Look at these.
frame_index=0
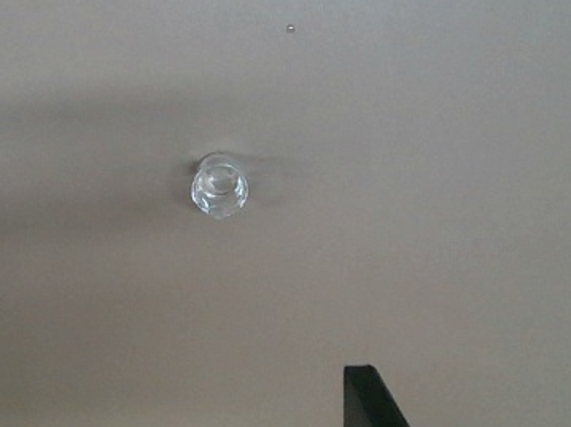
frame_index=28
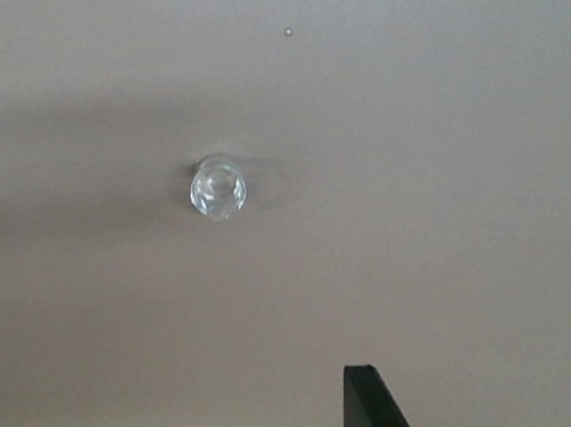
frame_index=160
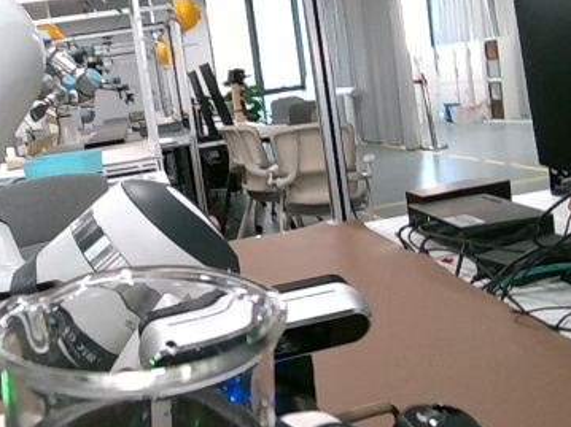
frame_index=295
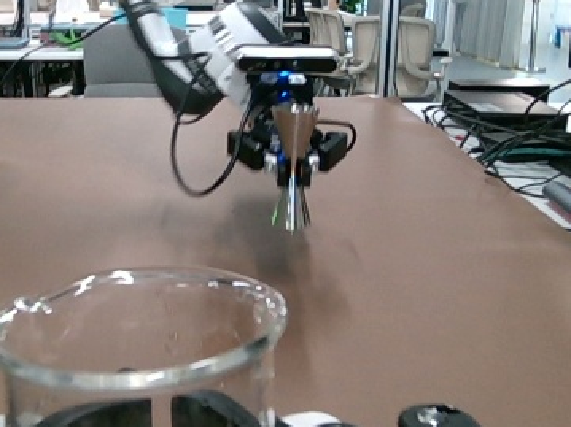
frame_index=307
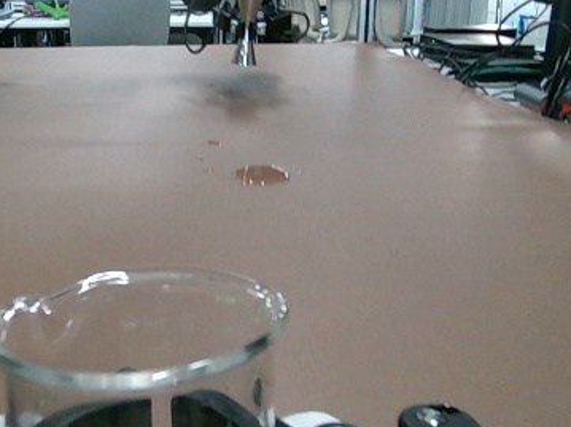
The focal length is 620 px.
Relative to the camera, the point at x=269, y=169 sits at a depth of six hundred sixty-two millimetres.
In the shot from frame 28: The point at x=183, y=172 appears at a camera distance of six hundred eighteen millimetres.
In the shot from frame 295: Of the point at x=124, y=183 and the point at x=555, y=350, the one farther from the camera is the point at x=124, y=183.
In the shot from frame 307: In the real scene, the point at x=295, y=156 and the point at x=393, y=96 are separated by four hundred seven millimetres, point to point.
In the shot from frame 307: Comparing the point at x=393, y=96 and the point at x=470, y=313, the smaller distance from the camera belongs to the point at x=470, y=313.
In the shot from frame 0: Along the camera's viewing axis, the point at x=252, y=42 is five hundred seventy-seven millimetres out.
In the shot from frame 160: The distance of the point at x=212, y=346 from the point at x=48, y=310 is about thirty-seven millimetres.
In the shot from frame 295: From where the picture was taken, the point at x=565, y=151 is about one thousand one hundred forty-five millimetres away.
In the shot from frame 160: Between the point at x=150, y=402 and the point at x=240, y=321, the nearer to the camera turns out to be the point at x=150, y=402.
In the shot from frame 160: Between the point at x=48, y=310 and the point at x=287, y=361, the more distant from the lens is the point at x=287, y=361.
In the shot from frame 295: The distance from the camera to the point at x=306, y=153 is six hundred seventeen millimetres.
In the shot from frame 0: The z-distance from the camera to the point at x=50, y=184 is six hundred one millimetres.
